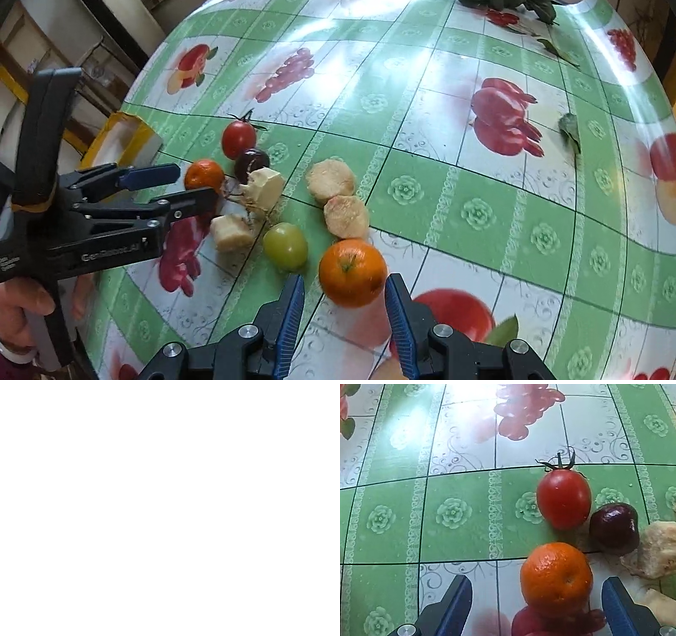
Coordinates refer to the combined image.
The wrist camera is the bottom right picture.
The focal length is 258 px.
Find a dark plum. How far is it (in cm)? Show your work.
Pixel: (614, 525)
Opposite edges: (611, 502), (615, 555)
Apparent span = sqrt((615 - 611)**2 + (555 - 502)**2) = 53 px
True span ~ 2.8 cm
Distance from the camera = focal length * true span / apparent span = 258 * 2.8 / 53 = 13.6 cm
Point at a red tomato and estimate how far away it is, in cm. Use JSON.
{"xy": [564, 497], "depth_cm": 13.2}
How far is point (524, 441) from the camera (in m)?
0.173
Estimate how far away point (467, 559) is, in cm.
14.2
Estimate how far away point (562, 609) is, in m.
0.114
